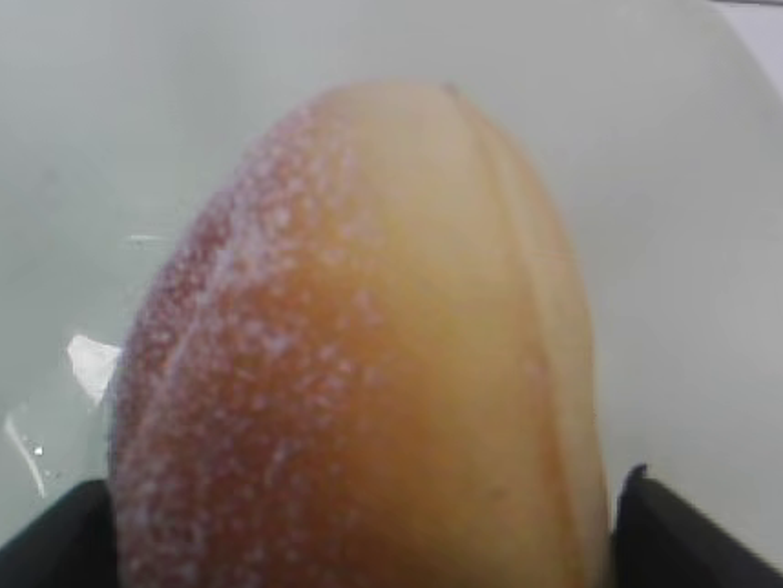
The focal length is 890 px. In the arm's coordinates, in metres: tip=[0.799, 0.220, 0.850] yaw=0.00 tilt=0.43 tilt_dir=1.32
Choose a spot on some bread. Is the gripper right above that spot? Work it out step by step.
Bread: pixel (356, 466)
Where the gripper would land: (367, 544)
Error right in the picture ≈ -0.005 m
Error up in the picture ≈ 0.013 m
Picture right, in the arm's axes = (cos(yaw), sin(yaw)) = (cos(0.00), sin(0.00)) = (1.000, 0.000)
Picture up, in the arm's axes = (-sin(yaw), cos(yaw)) = (0.000, 1.000)
Move = error right × picture right + error up × picture up = -0.005 × (1.000, 0.000) + 0.013 × (0.000, 1.000) = (-0.005, 0.013) m
New position = tip + move = (0.799, 0.220) + (-0.005, 0.013) = (0.794, 0.233) m
Distance to move = √((-0.005)² + 0.013²) = 0.014 m
Lined up (within 0.02 m)? 0.014 < 0.02, so yes
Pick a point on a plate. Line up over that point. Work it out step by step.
Plate: pixel (4, 126)
Where the gripper would land: (367, 544)
Error right in the picture ≈ -0.062 m
Error up in the picture ≈ 0.066 m
Picture right, in the arm's axes = (cos(yaw), sin(yaw)) = (cos(0.00), sin(0.00)) = (1.000, 0.000)
Picture up, in the arm's axes = (-sin(yaw), cos(yaw)) = (0.000, 1.000)
Move = error right × picture right + error up × picture up = -0.062 × (1.000, 0.000) + 0.066 × (0.000, 1.000) = (-0.062, 0.066) m
New position = tip + move = (0.799, 0.220) + (-0.062, 0.066) = (0.737, 0.286) m
Distance to move = √((-0.062)² + 0.066²) = 0.091 m
Already lined up (within 0.02 m)? 0.091 ≥ 0.02, so no
